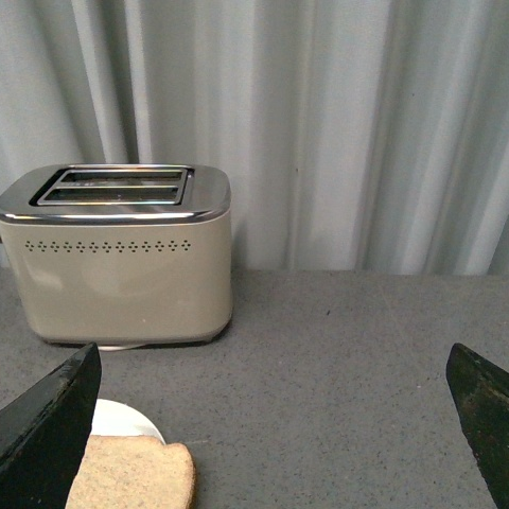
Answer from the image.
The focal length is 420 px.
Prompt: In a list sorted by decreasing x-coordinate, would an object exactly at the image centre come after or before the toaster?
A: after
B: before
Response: B

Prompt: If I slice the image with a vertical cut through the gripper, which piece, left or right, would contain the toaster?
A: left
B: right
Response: A

